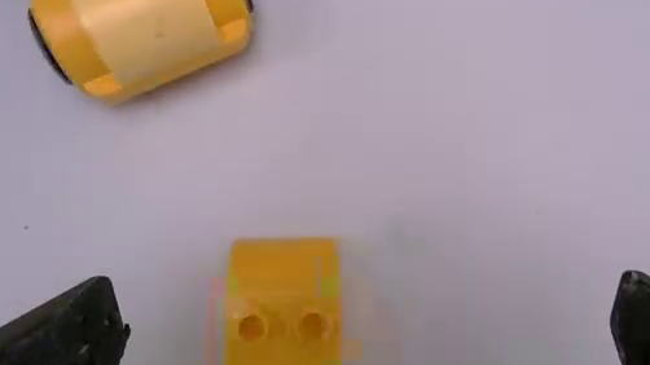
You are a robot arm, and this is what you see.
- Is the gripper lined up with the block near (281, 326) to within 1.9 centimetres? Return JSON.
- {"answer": false}
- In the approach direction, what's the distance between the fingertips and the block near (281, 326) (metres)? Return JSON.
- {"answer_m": 0.024}
